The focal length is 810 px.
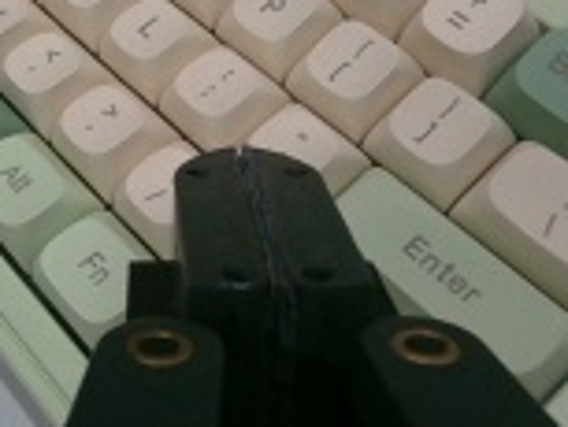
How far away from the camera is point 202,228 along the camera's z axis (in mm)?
86

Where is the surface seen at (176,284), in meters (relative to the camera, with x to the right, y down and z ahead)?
(-0.011, 0.007, 0.083)

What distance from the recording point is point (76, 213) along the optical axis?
0.134 meters

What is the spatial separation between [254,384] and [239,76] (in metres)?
0.076

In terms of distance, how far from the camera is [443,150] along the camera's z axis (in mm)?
132

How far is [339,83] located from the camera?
139 mm

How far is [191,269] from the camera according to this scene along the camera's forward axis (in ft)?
0.258

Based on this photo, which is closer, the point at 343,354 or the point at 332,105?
the point at 343,354

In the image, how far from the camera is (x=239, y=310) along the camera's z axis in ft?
0.251

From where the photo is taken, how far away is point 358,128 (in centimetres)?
13.9

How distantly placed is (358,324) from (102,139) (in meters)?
0.075

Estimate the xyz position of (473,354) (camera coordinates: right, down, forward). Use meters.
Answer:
(0.016, 0.012, 0.072)

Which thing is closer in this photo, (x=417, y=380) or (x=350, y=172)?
(x=417, y=380)

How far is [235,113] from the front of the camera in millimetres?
138

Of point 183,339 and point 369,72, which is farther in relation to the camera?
point 369,72

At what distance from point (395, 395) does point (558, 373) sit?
0.205 ft

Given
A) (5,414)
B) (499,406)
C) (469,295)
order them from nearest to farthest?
(499,406), (469,295), (5,414)

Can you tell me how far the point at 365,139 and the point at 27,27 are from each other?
0.069 metres

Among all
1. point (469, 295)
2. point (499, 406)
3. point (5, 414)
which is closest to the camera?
point (499, 406)

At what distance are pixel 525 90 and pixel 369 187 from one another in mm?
29

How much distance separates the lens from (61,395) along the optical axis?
126mm

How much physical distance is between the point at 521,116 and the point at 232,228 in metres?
0.067

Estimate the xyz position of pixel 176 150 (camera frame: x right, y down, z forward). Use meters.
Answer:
(-0.019, -0.011, 0.137)
